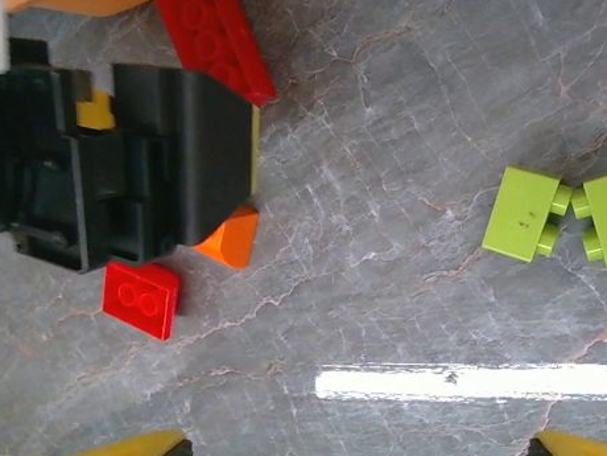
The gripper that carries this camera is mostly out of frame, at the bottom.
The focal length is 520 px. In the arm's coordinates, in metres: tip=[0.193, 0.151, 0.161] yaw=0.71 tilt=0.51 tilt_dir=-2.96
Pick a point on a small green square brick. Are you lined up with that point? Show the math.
Small green square brick: pixel (519, 230)
Going straight down, the gripper lands at: (506, 280)
Offset right in the image ~ 0.009 m
Offset up in the image ~ 0.025 m
Image right, in the arm's axes = (cos(yaw), sin(yaw)) = (cos(0.71), sin(0.71)) = (0.758, 0.652)
Image up, in the arm's axes = (-sin(yaw), cos(yaw)) = (-0.652, 0.758)
Move = offset right * image right + offset up * image up = 0.009 * (0.758, 0.652) + 0.025 * (-0.652, 0.758) = (-0.009, 0.025) m
Target = tip + move = (0.193, 0.151) + (-0.009, 0.025) = (0.184, 0.176) m
Length of the move = sqrt((-0.009)**2 + 0.025**2) = 0.027 m
Lined up (within 0.02 m)? 0.027 >= 0.02, so no
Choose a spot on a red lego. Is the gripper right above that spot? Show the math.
Red lego: pixel (206, 20)
Going straight down, the gripper lands at: (506, 280)
Offset right in the image ~ -0.136 m
Offset up in the image ~ 0.113 m
Image right, in the arm's axes = (cos(yaw), sin(yaw)) = (cos(0.71), sin(0.71)) = (0.758, 0.652)
Image up, in the arm's axes = (-sin(yaw), cos(yaw)) = (-0.652, 0.758)
Move = offset right * image right + offset up * image up = -0.136 * (0.758, 0.652) + 0.113 * (-0.652, 0.758) = (-0.177, -0.003) m
Target = tip + move = (0.193, 0.151) + (-0.177, -0.003) = (0.016, 0.148) m
Length of the move = sqrt((-0.177)**2 + (-0.003)**2) = 0.177 m
Lined up (within 0.02 m)? 0.177 >= 0.02, so no
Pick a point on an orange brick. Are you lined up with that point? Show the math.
Orange brick: pixel (228, 243)
Going straight down, the gripper lands at: (506, 280)
Offset right in the image ~ -0.130 m
Offset up in the image ~ 0.009 m
Image right, in the arm's axes = (cos(yaw), sin(yaw)) = (cos(0.71), sin(0.71)) = (0.758, 0.652)
Image up, in the arm's axes = (-sin(yaw), cos(yaw)) = (-0.652, 0.758)
Move = offset right * image right + offset up * image up = -0.130 * (0.758, 0.652) + 0.009 * (-0.652, 0.758) = (-0.104, -0.078) m
Target = tip + move = (0.193, 0.151) + (-0.104, -0.078) = (0.089, 0.073) m
Length of the move = sqrt((-0.104)**2 + (-0.078)**2) = 0.130 m
Lined up (within 0.02 m)? 0.130 >= 0.02, so no
